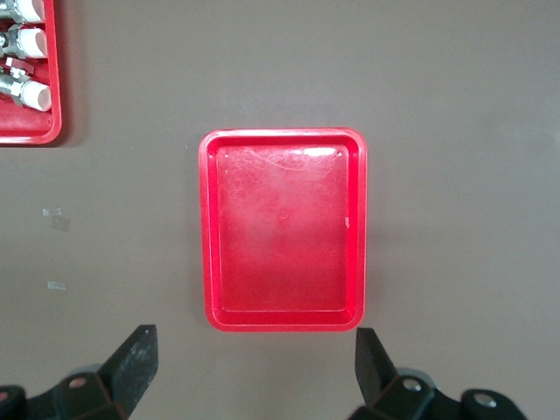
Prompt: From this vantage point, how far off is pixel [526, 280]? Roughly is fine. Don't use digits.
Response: Twenty-three inches.

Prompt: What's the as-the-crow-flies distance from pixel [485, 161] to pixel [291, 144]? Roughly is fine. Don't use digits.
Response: Thirteen inches.

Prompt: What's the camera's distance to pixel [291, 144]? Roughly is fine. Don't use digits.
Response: Twenty-two inches.

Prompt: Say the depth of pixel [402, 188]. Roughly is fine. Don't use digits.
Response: Twenty-two inches.

